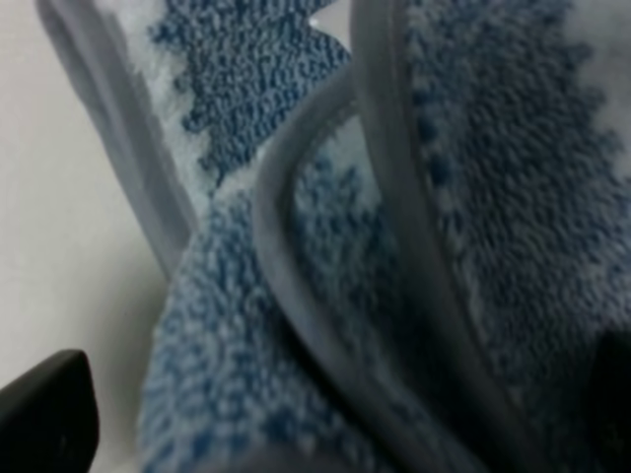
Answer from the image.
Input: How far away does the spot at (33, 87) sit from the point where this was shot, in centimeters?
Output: About 14.1 centimeters.
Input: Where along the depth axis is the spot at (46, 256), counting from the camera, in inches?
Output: About 5.7 inches.
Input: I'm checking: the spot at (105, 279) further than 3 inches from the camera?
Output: Yes.
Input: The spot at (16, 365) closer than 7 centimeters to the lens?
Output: No.
